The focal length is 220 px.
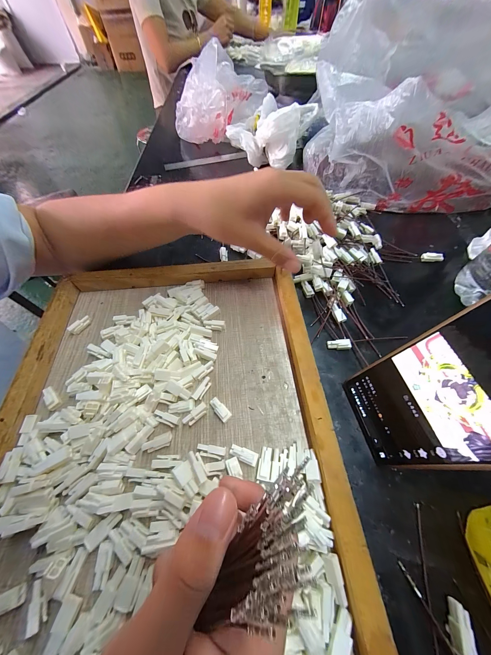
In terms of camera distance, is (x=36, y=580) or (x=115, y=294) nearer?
(x=36, y=580)

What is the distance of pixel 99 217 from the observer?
0.846 feet

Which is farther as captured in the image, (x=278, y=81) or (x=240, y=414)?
(x=278, y=81)

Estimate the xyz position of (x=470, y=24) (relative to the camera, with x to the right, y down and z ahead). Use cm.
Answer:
(31.7, -42.7, 30.6)

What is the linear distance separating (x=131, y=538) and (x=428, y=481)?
0.807 ft

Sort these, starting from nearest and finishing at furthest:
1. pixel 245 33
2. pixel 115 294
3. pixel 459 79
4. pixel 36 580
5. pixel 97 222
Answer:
pixel 36 580, pixel 97 222, pixel 115 294, pixel 459 79, pixel 245 33

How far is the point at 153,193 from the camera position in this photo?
226 mm

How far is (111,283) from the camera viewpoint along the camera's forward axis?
287 millimetres

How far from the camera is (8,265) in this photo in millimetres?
243

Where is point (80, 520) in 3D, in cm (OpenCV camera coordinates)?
(-12.6, 14.7, 16.6)

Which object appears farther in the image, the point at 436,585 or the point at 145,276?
the point at 145,276

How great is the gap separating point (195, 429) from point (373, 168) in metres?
0.455

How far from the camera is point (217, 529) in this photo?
96mm

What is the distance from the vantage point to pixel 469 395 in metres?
0.126

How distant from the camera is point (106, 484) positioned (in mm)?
177

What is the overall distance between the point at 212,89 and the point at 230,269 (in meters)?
0.479

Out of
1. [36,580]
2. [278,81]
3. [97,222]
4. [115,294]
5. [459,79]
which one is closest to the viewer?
[36,580]

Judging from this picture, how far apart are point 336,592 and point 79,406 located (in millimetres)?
255

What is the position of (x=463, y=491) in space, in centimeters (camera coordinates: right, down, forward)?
(18.5, 13.8, 18.4)

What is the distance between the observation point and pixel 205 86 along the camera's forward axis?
18.52 inches

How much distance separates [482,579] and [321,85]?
1.965 ft

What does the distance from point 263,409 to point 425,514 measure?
0.153m

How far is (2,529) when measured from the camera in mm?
165
